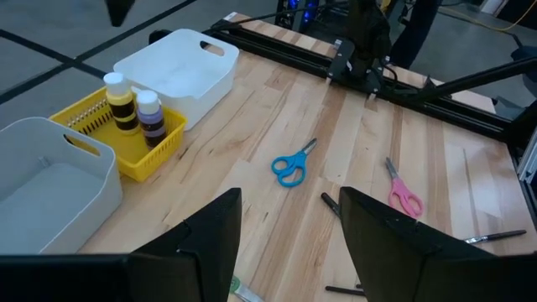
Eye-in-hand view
gripper advance to level with the white cap seen at (146,96)	26.4 centimetres
the yellow bottle seen at (120,99) lateral side relative to the gripper	left
fingertip-to-scissors seen at (295,160) lateral offset	3.1 centimetres to the right
the white cap seen at (146,96) left/right of gripper	left
vertical error from the gripper's centerline to the white cap seen at (146,96), wrist view	0.4 centimetres up
